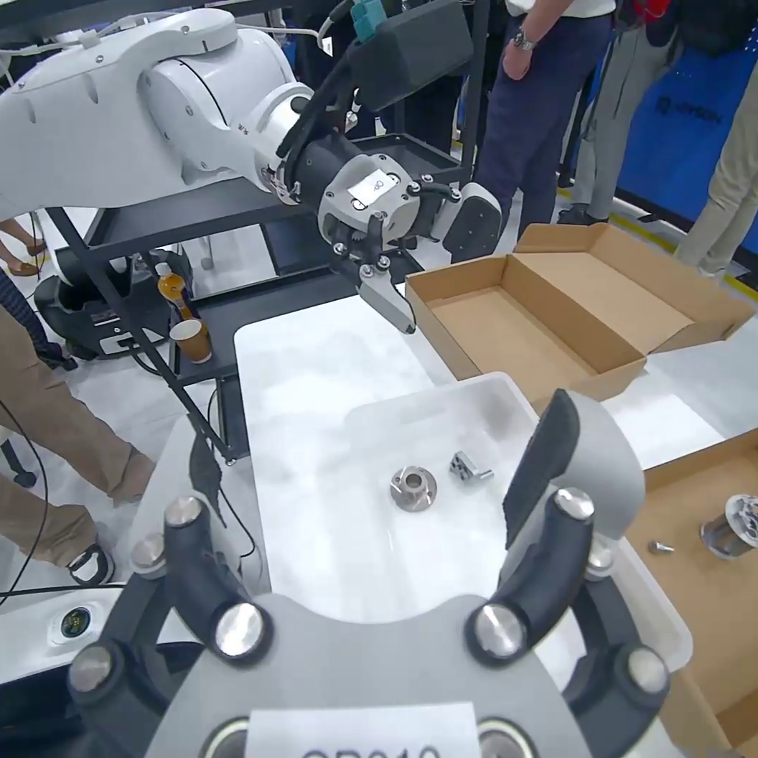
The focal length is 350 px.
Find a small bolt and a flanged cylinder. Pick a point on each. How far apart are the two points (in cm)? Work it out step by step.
Small bolt: at (660, 547), depth ≈ 35.1 cm
Flanged cylinder: at (739, 528), depth ≈ 31.1 cm
Offset across the image ≈ 6.3 cm
Depth offset = 35.1 − 31.1 = 4.0 cm
Total distance = √(offset across the image² + depth offset²) = √(6.3² + 4.0²) = 7.5 cm
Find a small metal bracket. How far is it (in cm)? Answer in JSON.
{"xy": [470, 468], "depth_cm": 40.3}
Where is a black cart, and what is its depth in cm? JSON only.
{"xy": [174, 214], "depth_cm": 68.9}
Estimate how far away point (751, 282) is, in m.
1.616
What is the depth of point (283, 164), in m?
0.250
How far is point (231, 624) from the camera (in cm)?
5.5
